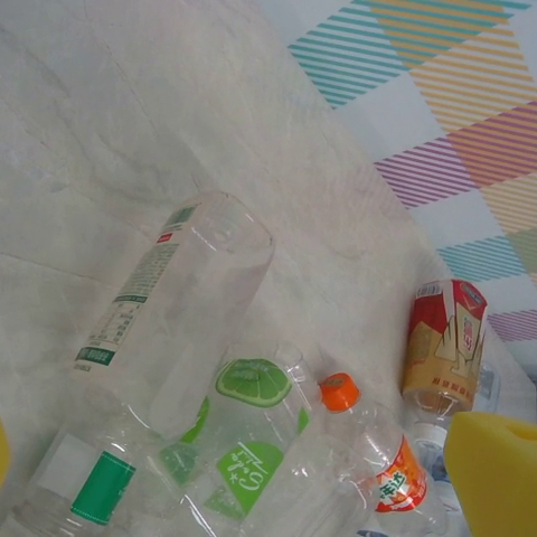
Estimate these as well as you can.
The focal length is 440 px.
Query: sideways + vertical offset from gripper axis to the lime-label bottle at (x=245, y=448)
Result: Right: 1.2 centimeters; down: 11.8 centimeters.
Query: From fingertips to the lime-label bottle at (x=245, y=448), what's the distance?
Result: 15.6 centimeters.
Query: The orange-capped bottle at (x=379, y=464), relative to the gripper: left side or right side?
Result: Right.
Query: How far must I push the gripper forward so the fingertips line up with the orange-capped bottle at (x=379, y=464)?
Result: 17.3 centimeters.
